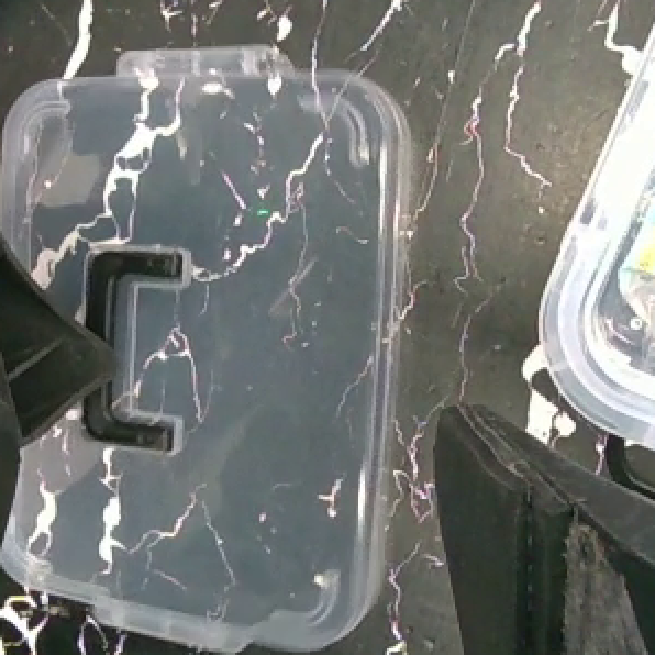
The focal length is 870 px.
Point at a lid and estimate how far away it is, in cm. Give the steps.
Position in the image: (205, 198)
Endpoints: (193, 644), (205, 51)
Span in the image = √((205 - 193)² + (644 - 51)²) = 593 px
Real span ≈ 24.6 cm
Distance from the camera = focal length × real span / span in the image = 870 × 24.6 / 593 = 36.1 cm
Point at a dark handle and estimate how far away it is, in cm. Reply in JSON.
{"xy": [117, 264], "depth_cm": 36.3}
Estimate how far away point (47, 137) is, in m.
0.379
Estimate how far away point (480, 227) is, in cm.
31.4
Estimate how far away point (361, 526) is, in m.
0.336
